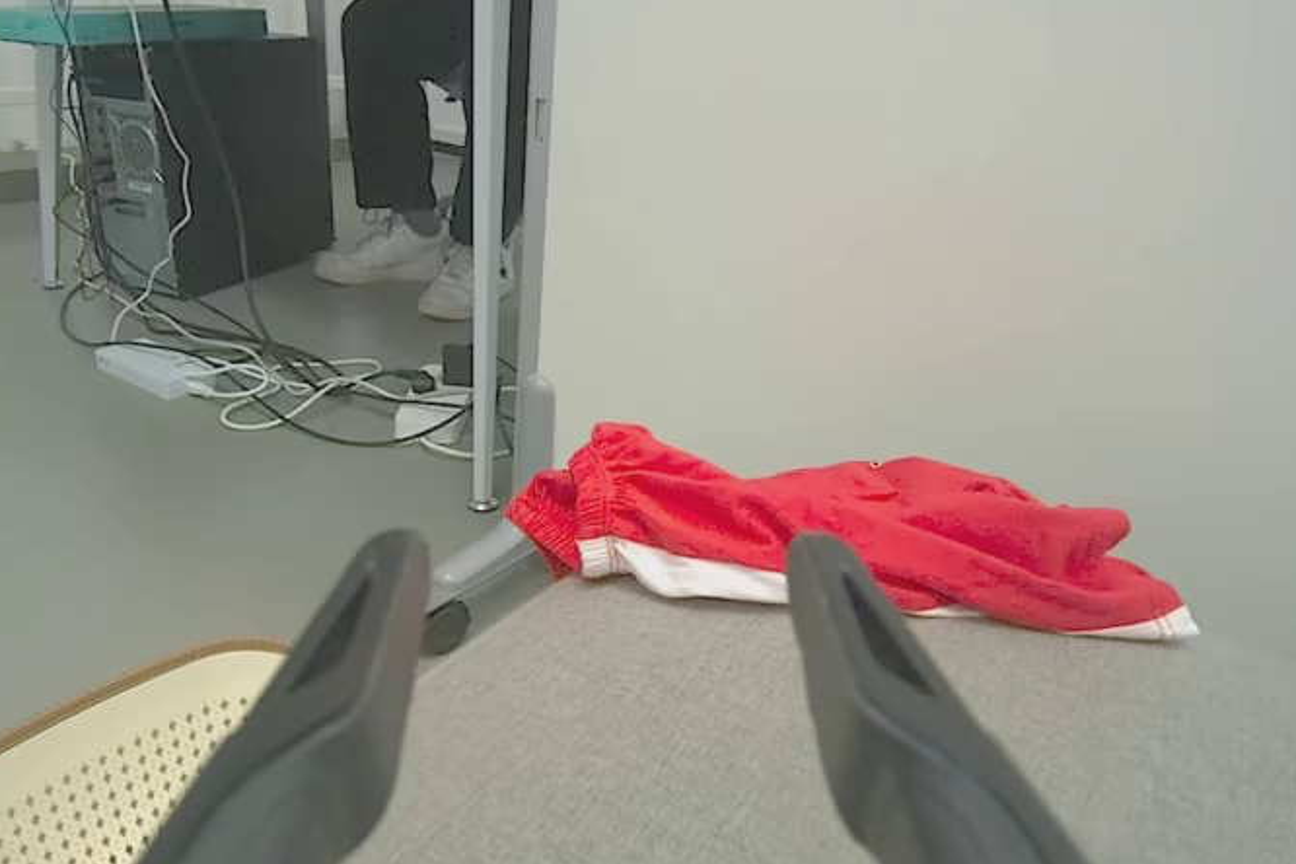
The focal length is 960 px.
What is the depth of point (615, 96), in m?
0.829
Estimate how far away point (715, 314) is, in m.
0.849
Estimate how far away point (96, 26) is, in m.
1.520
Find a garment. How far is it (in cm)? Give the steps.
Position in the image: (676, 522)
Edges: (518, 495), (1136, 566)
Span in pixels = √((1136 - 518)² + (566 - 495)²) = 622 px
Real span ≈ 31.6 cm
Depth = focal length · real span / span in pixels = 960 · 31.6 / 622 = 48.8 cm
